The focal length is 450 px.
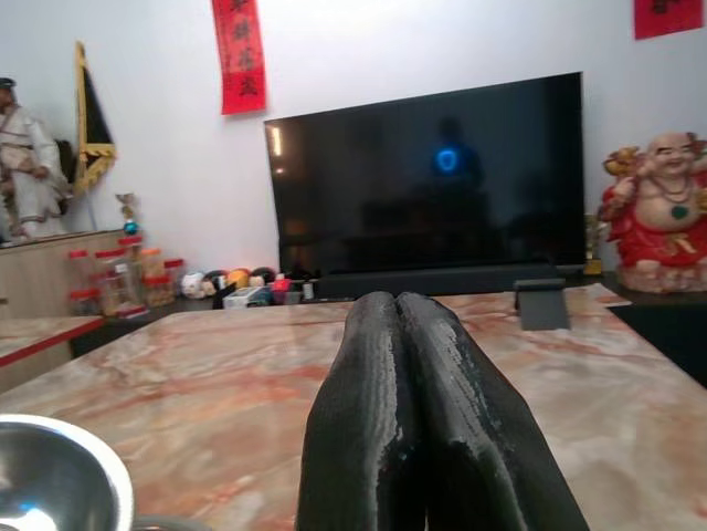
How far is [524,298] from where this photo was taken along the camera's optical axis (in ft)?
2.20

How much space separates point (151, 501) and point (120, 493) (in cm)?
20.3

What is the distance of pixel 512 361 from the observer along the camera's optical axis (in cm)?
54.0

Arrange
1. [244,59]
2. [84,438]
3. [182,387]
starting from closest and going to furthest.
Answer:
[84,438]
[182,387]
[244,59]

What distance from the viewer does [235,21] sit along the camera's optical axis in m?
1.75

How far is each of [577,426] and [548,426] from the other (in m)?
0.02

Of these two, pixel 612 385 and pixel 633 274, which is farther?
pixel 633 274

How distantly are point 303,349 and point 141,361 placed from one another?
26.0cm

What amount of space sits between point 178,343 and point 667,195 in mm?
1327

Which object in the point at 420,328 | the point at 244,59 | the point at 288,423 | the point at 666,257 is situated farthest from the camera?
the point at 244,59

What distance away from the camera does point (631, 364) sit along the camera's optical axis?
0.50 meters

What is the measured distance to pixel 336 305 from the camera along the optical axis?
909 mm

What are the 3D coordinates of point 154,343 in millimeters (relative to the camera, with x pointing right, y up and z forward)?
(-353, -151, 795)

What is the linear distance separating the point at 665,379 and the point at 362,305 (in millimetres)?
493

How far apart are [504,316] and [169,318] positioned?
0.69 m

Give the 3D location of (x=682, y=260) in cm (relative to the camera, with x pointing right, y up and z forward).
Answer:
(92.3, -0.7, 125.2)

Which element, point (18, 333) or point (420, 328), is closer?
point (420, 328)

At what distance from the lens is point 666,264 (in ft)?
4.12

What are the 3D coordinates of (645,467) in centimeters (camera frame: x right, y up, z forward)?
(21.6, -15.4, 33.0)

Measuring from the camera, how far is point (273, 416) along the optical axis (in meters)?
0.47

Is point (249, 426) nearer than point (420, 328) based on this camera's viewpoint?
No

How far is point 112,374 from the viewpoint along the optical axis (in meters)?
0.66

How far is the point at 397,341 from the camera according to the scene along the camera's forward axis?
3.00 inches
